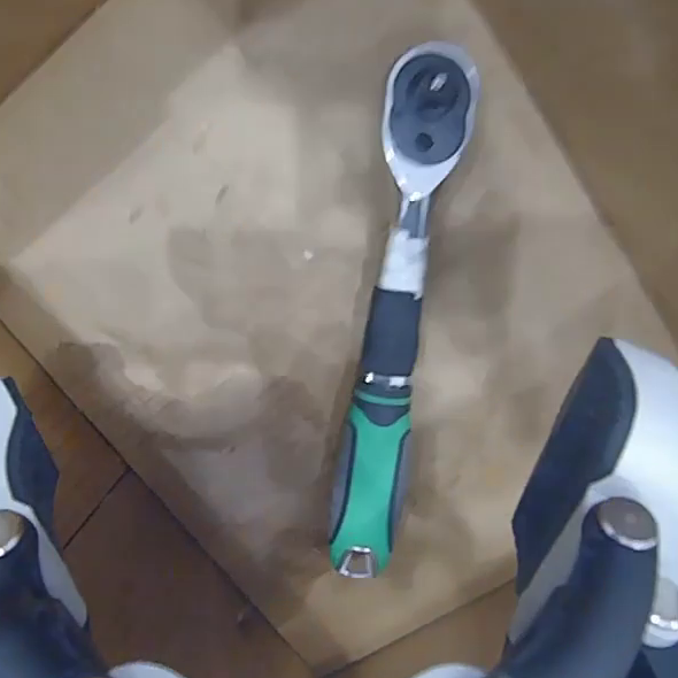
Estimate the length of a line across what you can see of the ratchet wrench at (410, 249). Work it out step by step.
True size ≈ 19.9 cm
Opposite edges: (367, 578), (438, 43)
Size in pixels = √((438 − 367)² + (578 − 43)²) = 540 px
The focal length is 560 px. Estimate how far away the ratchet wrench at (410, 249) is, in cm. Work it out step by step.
Distance from the camera = focal length × true size / size in pixels = 560 × 19.9 / 540 = 20.6 cm
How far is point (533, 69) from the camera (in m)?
0.18
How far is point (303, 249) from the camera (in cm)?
21.4
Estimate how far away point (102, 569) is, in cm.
20.5
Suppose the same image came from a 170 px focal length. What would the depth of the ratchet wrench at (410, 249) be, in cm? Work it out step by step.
Distance from the camera = focal length × true size / size in pixels = 170 × 19.9 / 540 = 6.3 cm
